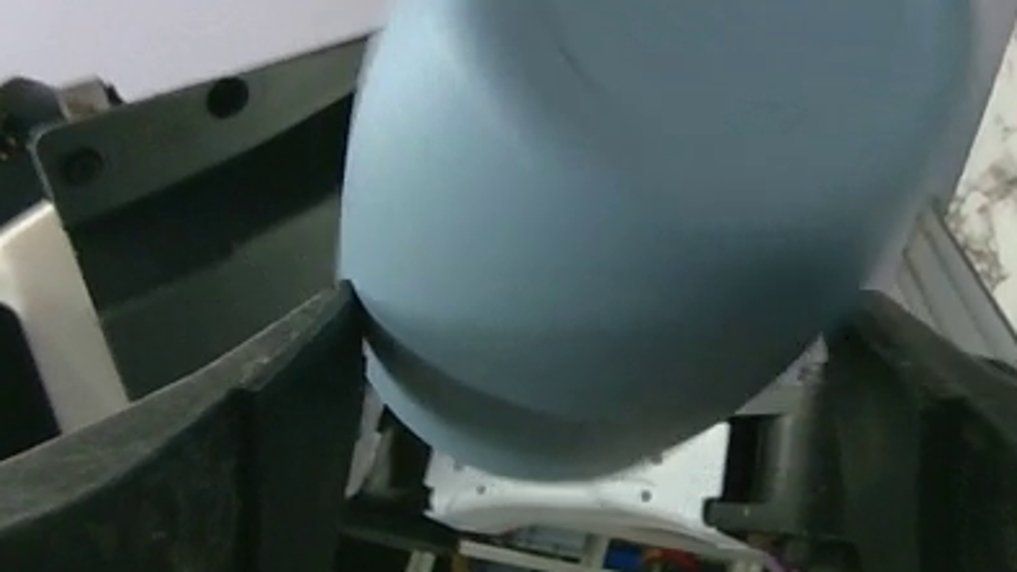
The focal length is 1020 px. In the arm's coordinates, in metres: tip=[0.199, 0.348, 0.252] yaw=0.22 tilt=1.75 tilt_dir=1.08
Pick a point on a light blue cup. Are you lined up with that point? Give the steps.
Light blue cup: pixel (668, 73)
Where the gripper would land, going straight down: right of the image
Gap right in the image ≈ 0.036 m, ignoring height (the point only appears left of the landing spot because of the viewpoint)
Gap up in the image ≈ -0.049 m
Image right, in the arm's axes = (cos(yaw), sin(yaw)) = (cos(0.22), sin(0.22)) = (0.976, 0.218)
Image up, in the arm's axes = (-sin(yaw), cos(yaw)) = (-0.218, 0.976)
Move = gap right × image right + gap up × image up = 0.036 × (0.976, 0.218) + (-0.049) × (-0.218, 0.976) = (0.046, -0.040) m
New position = tip + move = (0.199, 0.348) + (0.046, -0.040) = (0.245, 0.308) m
Distance to move = √(0.046² + (-0.040)²) = 0.061 m
Lined up (within 0.02 m)? 0.061 ≥ 0.02, so no
